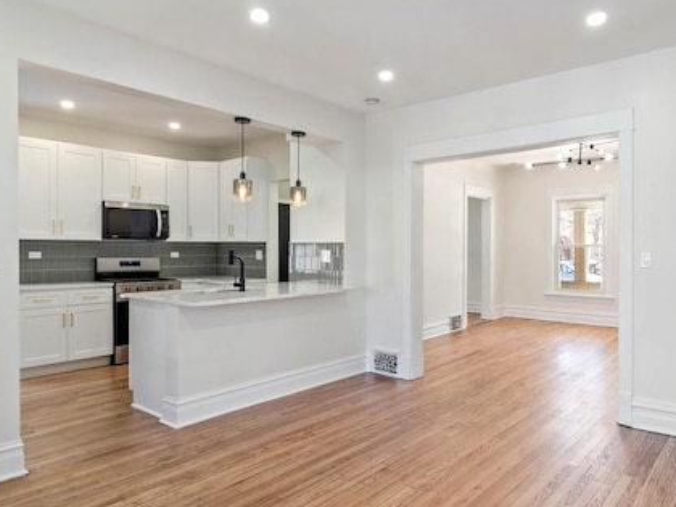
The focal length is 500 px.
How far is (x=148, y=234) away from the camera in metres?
6.16

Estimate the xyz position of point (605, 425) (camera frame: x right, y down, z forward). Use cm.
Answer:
(196, 126, 353)

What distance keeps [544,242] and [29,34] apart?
7831mm

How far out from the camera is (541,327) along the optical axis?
307 inches

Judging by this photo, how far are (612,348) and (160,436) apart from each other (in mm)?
5364

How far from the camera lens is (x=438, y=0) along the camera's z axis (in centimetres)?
287

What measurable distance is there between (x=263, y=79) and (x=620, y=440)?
385 cm

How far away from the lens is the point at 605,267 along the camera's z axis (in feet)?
26.2

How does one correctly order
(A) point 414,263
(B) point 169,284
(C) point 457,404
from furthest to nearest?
1. (B) point 169,284
2. (A) point 414,263
3. (C) point 457,404

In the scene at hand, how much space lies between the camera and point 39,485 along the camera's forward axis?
2.83 m

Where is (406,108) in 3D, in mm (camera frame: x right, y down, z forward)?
(687, -1439, 4951)

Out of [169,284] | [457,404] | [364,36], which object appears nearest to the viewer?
[364,36]

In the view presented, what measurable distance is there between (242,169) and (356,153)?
1.44 metres

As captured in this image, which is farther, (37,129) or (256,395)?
(37,129)

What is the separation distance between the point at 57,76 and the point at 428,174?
505 cm

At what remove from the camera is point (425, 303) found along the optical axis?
717 centimetres

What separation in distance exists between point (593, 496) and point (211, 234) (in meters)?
5.35

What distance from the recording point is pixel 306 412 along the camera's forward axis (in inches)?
156

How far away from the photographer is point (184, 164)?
6.59m

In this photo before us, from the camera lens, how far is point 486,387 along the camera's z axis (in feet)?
15.1

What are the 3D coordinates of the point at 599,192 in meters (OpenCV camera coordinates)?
(4.31, -1.01, 8.01)

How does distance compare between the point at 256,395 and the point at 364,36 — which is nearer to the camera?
the point at 364,36
